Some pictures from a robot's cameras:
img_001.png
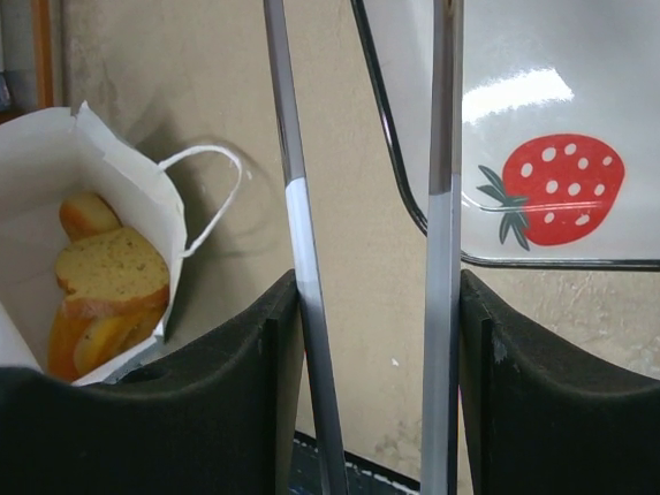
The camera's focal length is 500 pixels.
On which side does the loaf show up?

left

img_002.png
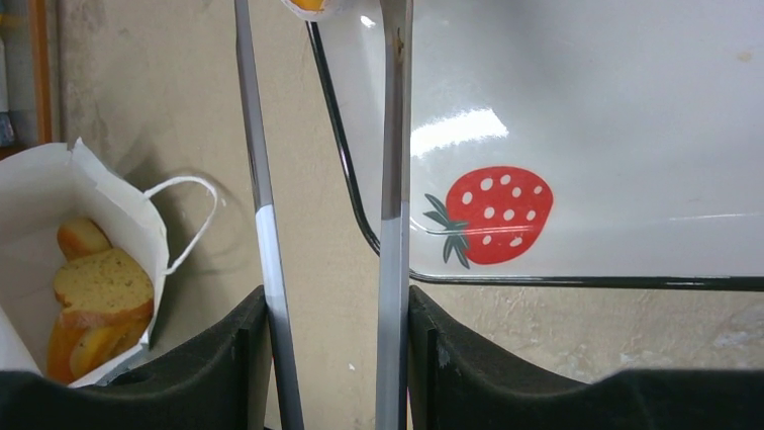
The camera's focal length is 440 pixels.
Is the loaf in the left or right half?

left

